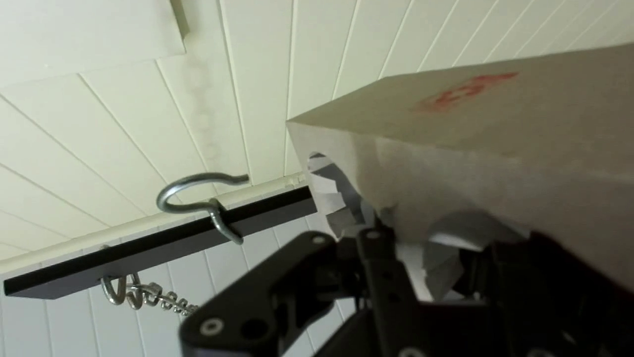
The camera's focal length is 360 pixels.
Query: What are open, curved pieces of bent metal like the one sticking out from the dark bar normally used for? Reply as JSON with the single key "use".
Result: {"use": "hanging things up"}
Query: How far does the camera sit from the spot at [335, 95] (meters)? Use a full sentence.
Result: The estimated depth of the spot at [335, 95] from the camera is 0.637 meters.
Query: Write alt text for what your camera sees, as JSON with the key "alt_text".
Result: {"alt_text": "A robot gripper at a pale object with a red mark, near a dark bar with metal hooks against white panelled surfaces"}
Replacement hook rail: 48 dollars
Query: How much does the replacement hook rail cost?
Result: 48 dollars
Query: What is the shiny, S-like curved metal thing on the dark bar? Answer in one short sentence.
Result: It is a metal hook.
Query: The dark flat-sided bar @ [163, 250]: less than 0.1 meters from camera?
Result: No.
